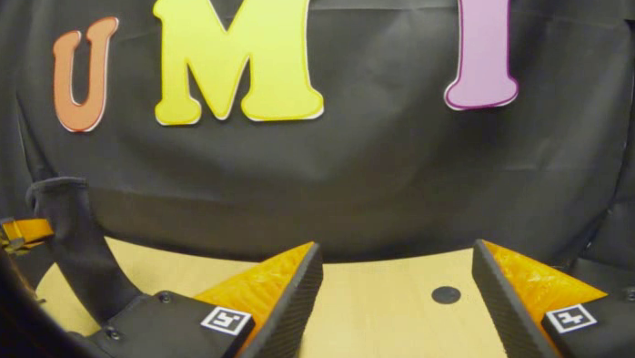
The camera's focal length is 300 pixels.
Work out how far the point at [506, 204] is from the camera's viewpoint. Give it in inches. Just the number.
22.0

If I drew a straight line from the black cloth wall at [395, 176] to the point at [506, 204], how long would it be? Give it in inches. Just the number.
11.3

What's nearer the camera in this picture, the point at [168, 247] or the point at [500, 95]?
point at [500, 95]

Okay, the point at [312, 341] versus the black cloth wall at [395, 176]: which one's closer to the camera?
point at [312, 341]

What depth would a depth sensor at the camera report for the point at [157, 57]? Give it in inches. Just the number.
19.2

If I'm looking through this camera, how far away is the point at [478, 135]? Give it in inches. Just the number.
19.3

